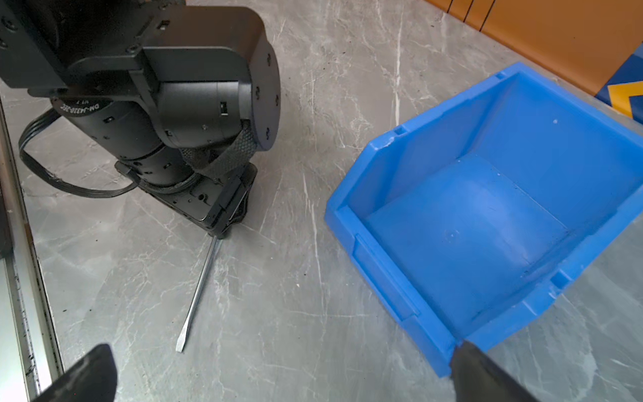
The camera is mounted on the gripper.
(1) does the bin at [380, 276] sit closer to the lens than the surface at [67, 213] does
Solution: yes
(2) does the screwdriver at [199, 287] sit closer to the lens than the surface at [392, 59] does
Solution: yes
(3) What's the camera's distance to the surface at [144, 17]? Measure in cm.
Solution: 15.4 centimetres
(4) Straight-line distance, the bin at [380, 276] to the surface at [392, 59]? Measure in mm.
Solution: 365 millimetres
